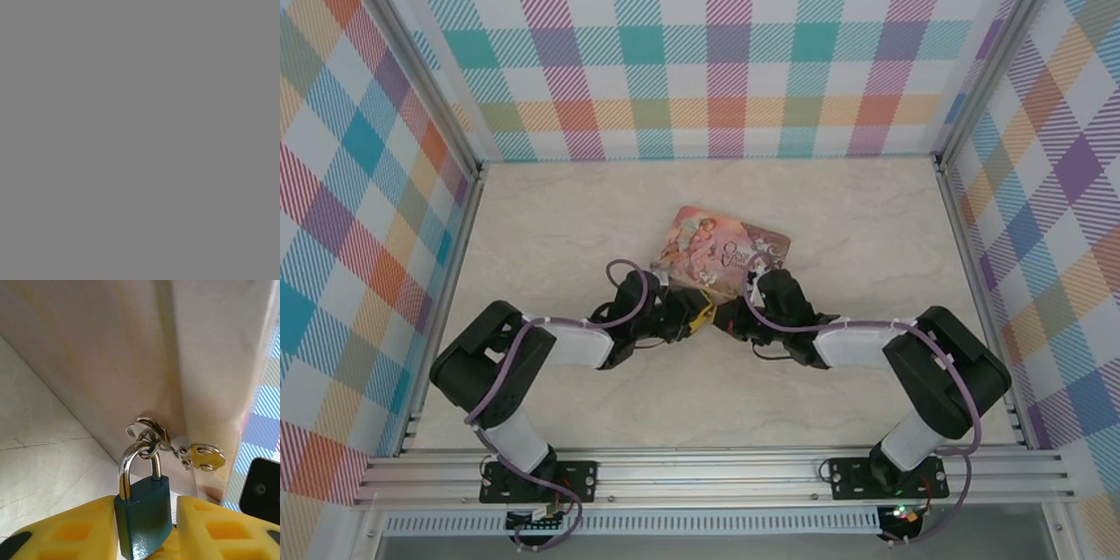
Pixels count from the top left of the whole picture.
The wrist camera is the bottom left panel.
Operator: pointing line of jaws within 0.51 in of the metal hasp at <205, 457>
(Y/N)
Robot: N.
